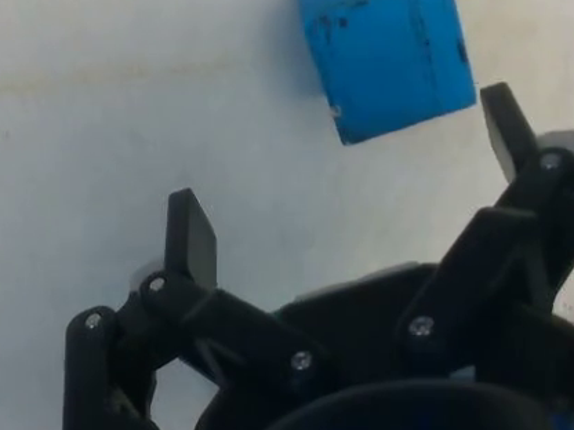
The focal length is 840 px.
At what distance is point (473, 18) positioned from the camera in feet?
1.106

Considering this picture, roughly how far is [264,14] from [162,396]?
0.685ft

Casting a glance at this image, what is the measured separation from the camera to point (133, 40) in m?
0.337

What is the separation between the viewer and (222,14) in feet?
1.092

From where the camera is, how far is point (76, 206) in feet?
1.227

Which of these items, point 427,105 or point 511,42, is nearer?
point 427,105

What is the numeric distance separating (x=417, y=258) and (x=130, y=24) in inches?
6.53

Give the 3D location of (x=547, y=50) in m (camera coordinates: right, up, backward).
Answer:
(0.102, 0.064, -0.344)

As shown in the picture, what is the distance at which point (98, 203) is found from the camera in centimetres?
37.4

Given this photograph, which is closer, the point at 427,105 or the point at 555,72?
the point at 427,105

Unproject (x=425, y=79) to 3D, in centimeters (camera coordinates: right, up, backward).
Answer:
(4.7, 4.6, -29.3)

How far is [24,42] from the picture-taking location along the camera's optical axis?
0.336 m

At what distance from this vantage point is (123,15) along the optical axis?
1.089 ft

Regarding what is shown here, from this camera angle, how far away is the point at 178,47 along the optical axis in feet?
1.112

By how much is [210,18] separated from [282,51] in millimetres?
31

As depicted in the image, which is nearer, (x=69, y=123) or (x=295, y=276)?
(x=69, y=123)

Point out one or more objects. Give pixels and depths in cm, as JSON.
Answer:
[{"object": "blue cube", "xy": [384, 35], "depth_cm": 28.5}]

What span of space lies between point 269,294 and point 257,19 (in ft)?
0.436
